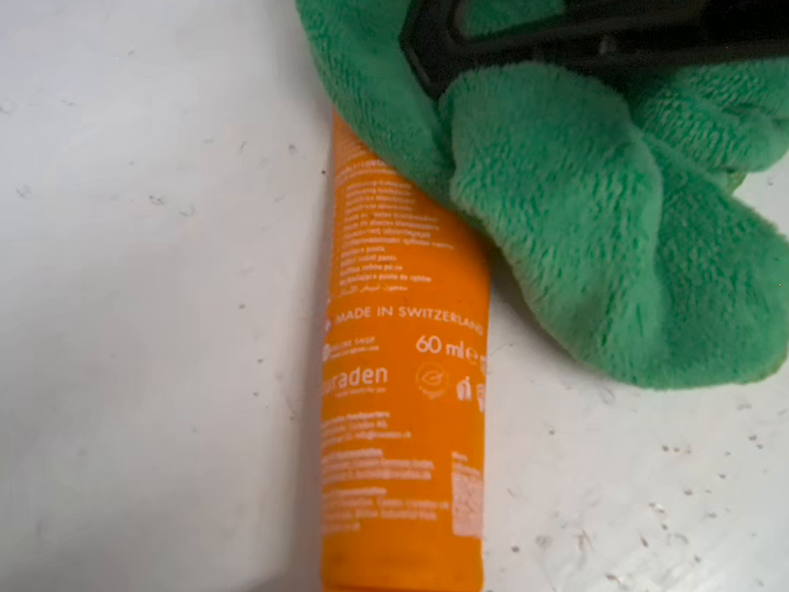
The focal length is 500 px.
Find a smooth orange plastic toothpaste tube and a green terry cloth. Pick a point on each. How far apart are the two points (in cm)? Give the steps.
Smooth orange plastic toothpaste tube: pixel (407, 316), depth ≈ 9.6 cm
Green terry cloth: pixel (594, 177), depth ≈ 9.2 cm
Difference in the image plane ≈ 4.2 cm
Depth difference = 9.6 - 9.2 = 0.4 cm
Total distance = √(difference in the image plane² + depth difference²) = √(4.2² + 0.4²) = 4.2 cm
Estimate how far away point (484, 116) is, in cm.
9.6
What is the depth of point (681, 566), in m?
0.11
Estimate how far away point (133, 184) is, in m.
0.12
